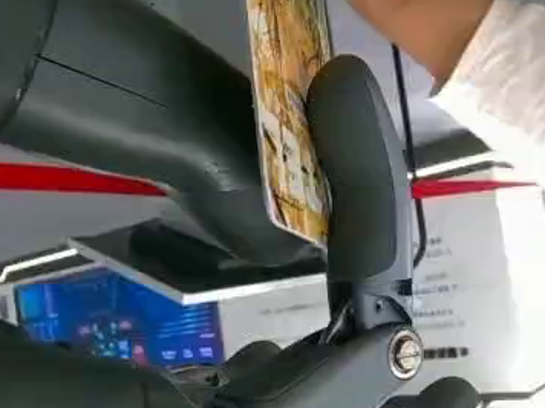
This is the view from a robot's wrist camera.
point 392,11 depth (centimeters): 61
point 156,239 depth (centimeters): 123
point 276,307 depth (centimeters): 669
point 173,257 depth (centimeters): 116
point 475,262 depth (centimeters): 549
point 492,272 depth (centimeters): 541
